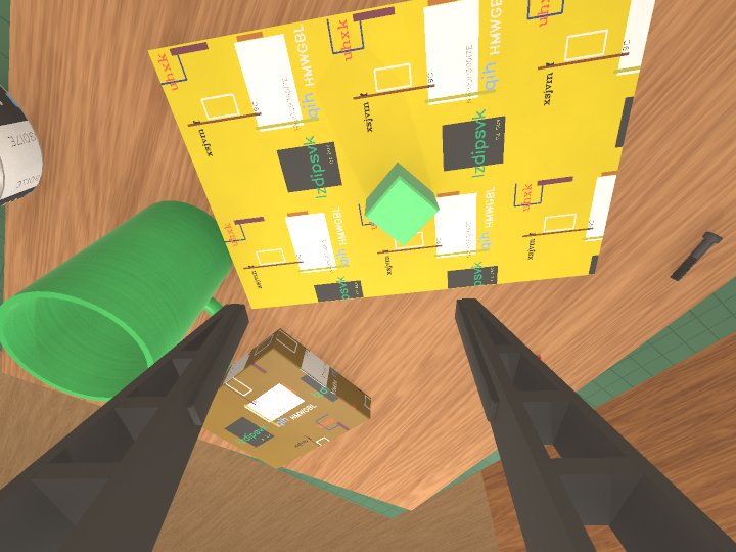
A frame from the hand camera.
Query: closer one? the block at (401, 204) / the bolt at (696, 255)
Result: Comparing how far the block at (401, 204) and the bolt at (696, 255) are from the camera, the nearer is the block.
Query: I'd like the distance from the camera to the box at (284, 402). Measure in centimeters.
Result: Along the camera's viewing axis, the box at (284, 402) is 29.6cm out.
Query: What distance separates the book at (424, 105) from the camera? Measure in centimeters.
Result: The book at (424, 105) appears at a camera distance of 18.4cm.
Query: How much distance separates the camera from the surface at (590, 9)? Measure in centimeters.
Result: From the viewpoint of this photo, the surface at (590, 9) is 16.0cm away.
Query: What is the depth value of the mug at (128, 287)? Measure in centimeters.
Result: The distance from the camera to the mug at (128, 287) is 16.0cm.
